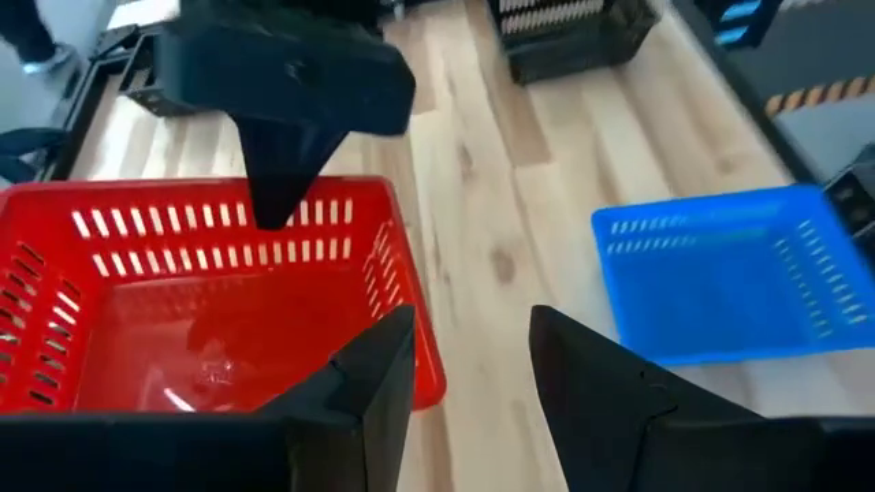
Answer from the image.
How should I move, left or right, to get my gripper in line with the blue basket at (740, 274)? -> right
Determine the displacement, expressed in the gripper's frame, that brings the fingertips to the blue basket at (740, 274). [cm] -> 21.9 centimetres right, 7.7 centimetres down, 21.5 centimetres forward
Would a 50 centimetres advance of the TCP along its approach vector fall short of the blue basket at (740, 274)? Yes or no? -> no
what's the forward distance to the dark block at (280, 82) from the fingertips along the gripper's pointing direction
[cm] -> approx. 5.8 centimetres
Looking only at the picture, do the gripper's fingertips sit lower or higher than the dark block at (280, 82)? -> lower
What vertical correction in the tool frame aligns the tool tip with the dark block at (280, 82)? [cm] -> 5.8 centimetres up
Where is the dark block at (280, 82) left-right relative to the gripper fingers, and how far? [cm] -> 6.3 centimetres left
